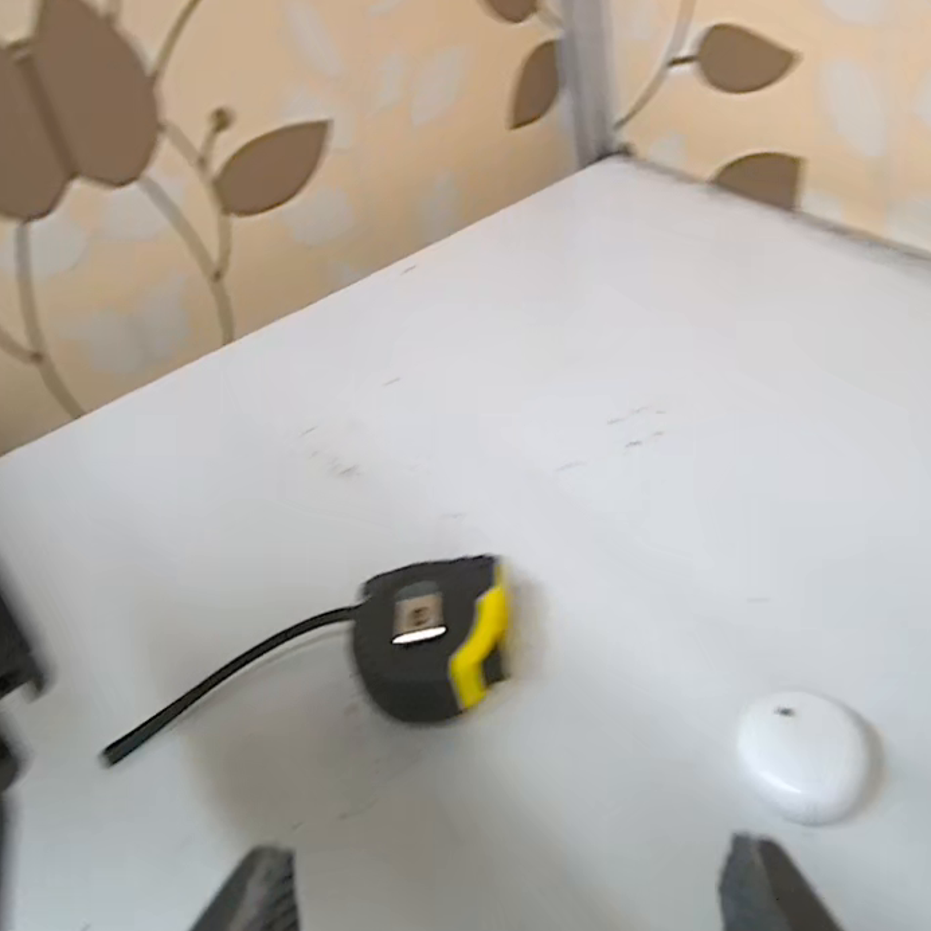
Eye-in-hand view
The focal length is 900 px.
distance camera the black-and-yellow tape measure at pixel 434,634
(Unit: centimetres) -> 39.5 centimetres.
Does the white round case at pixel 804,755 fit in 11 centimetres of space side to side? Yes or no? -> Yes.
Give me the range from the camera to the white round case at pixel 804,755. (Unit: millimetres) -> 340 millimetres.
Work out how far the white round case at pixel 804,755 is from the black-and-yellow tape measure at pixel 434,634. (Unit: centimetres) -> 15.5 centimetres.
